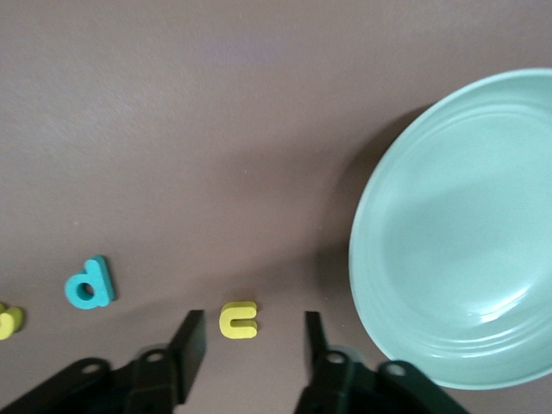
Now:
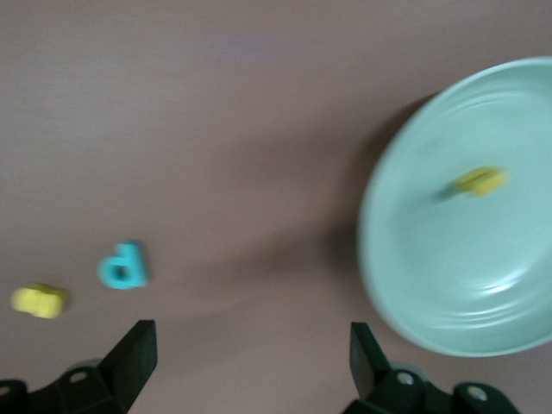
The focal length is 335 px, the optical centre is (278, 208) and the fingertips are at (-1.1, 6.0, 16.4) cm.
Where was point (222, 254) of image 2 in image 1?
[202, 272]
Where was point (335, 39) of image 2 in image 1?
[324, 44]
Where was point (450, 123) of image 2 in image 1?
[445, 136]
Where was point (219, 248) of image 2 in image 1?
[198, 266]
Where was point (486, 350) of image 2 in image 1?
[488, 383]
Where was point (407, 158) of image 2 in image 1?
[399, 172]
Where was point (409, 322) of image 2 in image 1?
[402, 350]
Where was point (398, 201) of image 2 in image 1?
[389, 218]
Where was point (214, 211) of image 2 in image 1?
[193, 226]
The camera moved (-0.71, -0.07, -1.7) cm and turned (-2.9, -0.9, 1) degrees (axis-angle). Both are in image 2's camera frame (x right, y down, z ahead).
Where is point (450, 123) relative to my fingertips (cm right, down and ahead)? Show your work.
Match in image 1: (445, 136)
Lens distortion: small
Corrected for the turn = (445, 136) rotated by (2.9, 0.9, -1) degrees = (452, 114)
Disparity in y = 114 - 123 = -9 px, too small to triangulate
Depth by eye ≈ 21.1 cm
Right of the camera ≈ 11.0 cm
Down from the camera ≈ -5.4 cm
From the fingertips = (right, down, depth) - fingertips = (11.0, -5.4, 21.1) - (-1.1, 6.0, 16.4) = (12.1, -11.4, 4.7) cm
Would closing now pinch that exact spot? no
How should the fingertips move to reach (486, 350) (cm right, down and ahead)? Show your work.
Match in image 1: (488, 383)
Lens distortion: small
Corrected for the turn = (488, 383) rotated by (2.9, 0.9, -1) degrees = (493, 360)
Disparity in y = 360 - 350 = 10 px
Pixels from centre = 360 - 208 = 152 px
Depth = (focal length * move down - pixels from centre * move ahead) / disparity = (335 * (-0.07) - 152 * (-1.7)) / 10 = (-23.45 - (-258.4)) / 10 = 234.95 / 10 = 23.5 cm
Right of the camera ≈ 14.8 cm
Down from the camera ≈ 10.1 cm
From the fingertips = (right, down, depth) - fingertips = (14.8, 10.1, 23.5) - (-1.1, 6.0, 16.4) = (15.9, 4.1, 7.1) cm
Would closing now pinch that exact spot? no
